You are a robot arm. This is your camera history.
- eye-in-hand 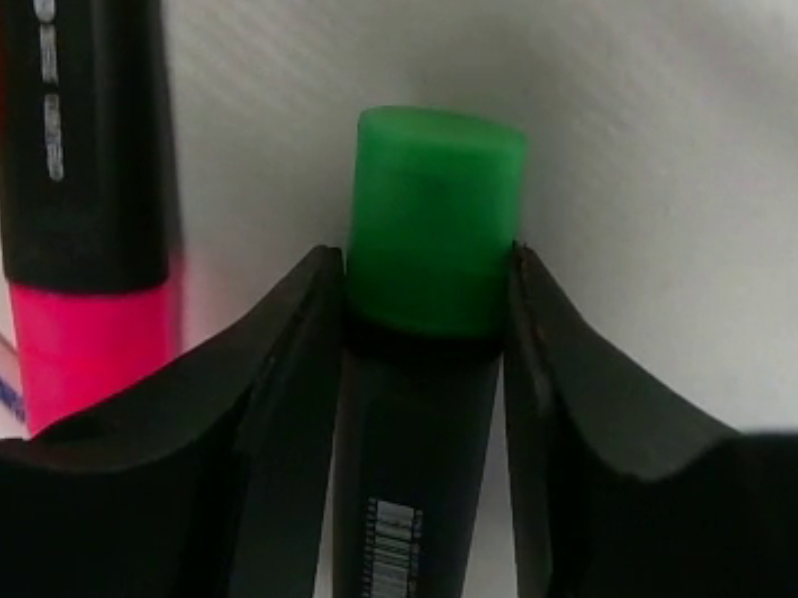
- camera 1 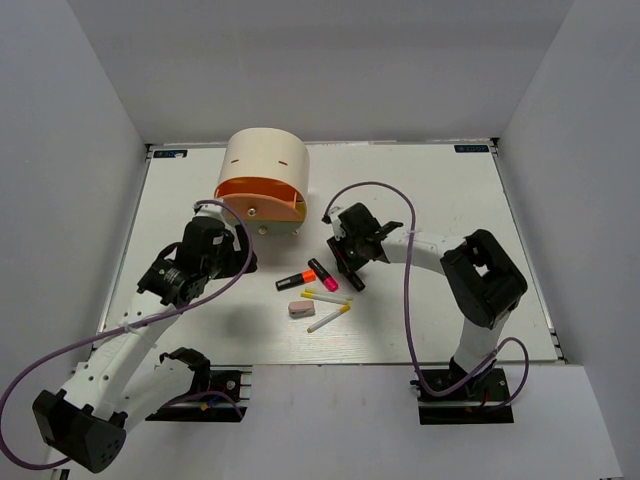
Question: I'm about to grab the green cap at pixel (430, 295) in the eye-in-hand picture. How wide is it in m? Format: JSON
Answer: {"value_m": 0.025}

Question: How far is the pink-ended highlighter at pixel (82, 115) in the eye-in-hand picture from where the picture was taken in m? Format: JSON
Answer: {"value_m": 0.133}

